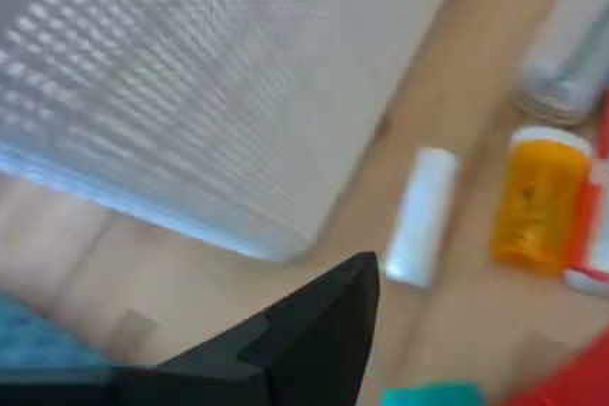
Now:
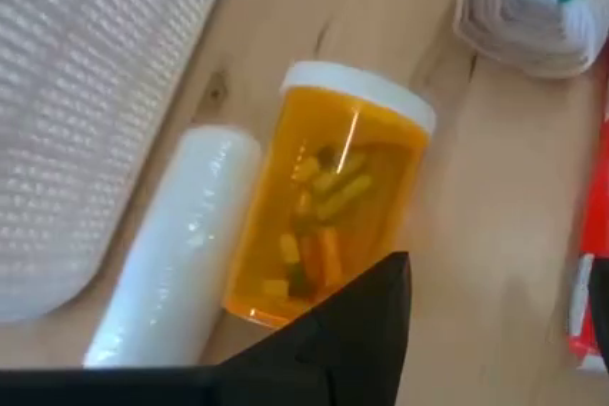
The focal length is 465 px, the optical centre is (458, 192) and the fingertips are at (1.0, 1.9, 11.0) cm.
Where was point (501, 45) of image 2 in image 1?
[536, 106]
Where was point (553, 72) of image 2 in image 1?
[566, 121]
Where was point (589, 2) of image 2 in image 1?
[580, 83]
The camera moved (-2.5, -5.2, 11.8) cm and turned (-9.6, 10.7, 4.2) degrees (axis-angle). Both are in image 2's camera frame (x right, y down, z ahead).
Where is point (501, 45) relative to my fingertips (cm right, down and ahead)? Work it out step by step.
In image 1: (536, 106)
Lens distortion: small
Corrected for the turn = (536, 106) rotated by (9.6, -10.7, -4.2) degrees = (440, 21)
Shift in x = 440 - 501 = -61 px
Pixels from centre = 440 - 458 = -18 px
Depth = (focal length × move right - pixels from centre × move ahead) / shift = (465 × (-2.5) - (-18) × 11.8) / (-61) = (-1162.5 - (-212.4)) / (-61) = -950.1 / (-61) = 15.6 cm
Right of the camera = (x - centre x) × depth / focal length = (501 - 458) × 15.6 / 465 = 1.4 cm
Down from the camera = (y - centre y) × depth / focal length = (45 - 192) × 15.6 / 465 = -4.9 cm
Offset = (right, down, depth) - fingertips = (1.4, -4.9, 15.6) - (1.0, 1.9, 11.0) = (0.4, -6.8, 4.6) cm
Would the fingertips close on that exact spot? no
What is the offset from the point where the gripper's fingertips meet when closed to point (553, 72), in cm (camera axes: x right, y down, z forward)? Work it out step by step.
In image 1: (566, 121)
Lens distortion: small
Corrected for the turn = (566, 121) rotated by (9.6, -10.7, -4.2) degrees = (471, 36)
Shift in x = 471 - 553 = -82 px
Pixels from centre = 471 - 458 = 13 px
Depth = (focal length × move right - pixels from centre × move ahead) / shift = (465 × (-2.5) - 13 × 11.8) / (-82) = (-1162.5 - 153.4) / (-82) = -1315.9 / (-82) = 16.0 cm
Right of the camera = (x - centre x) × depth / focal length = (553 - 458) × 16.0 / 465 = 3.3 cm
Down from the camera = (y - centre y) × depth / focal length = (72 - 192) × 16.0 / 465 = -4.1 cm
Offset = (right, down, depth) - fingertips = (3.3, -4.1, 16.0) - (1.0, 1.9, 11.0) = (2.3, -6.0, 5.0) cm
Would the fingertips close on that exact spot? no
